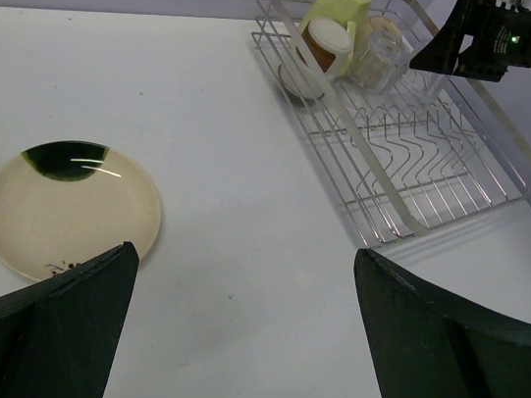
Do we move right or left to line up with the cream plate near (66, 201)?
Left
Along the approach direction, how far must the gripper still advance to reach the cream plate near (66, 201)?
Roughly 6.1 in
